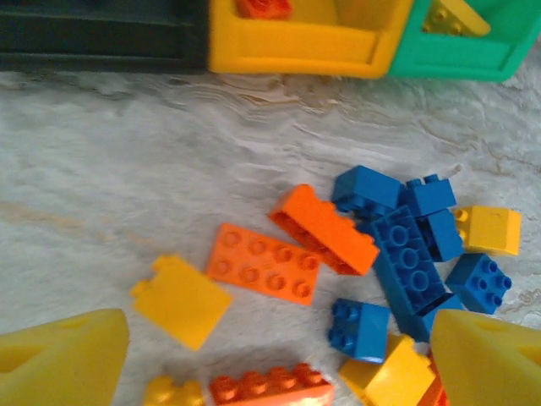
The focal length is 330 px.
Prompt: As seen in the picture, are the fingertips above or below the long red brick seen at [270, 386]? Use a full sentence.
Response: In the picture, the fingertips are above the long red brick seen at [270, 386].

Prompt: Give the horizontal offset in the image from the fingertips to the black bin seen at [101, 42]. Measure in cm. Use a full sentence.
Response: The lateral move that lines the hand up with the black bin seen at [101, 42] is 9.0 cm to the left.

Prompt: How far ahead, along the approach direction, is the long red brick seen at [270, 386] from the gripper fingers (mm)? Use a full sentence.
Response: The along-axis distance from the fingertips to the long red brick seen at [270, 386] works out to 47 mm.

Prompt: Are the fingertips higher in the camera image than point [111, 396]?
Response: Yes.

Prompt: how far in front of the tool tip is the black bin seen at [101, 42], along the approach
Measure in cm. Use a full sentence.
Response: Depth-wise, along the approach, the black bin seen at [101, 42] lies in front of the fingers by 11.4 cm.

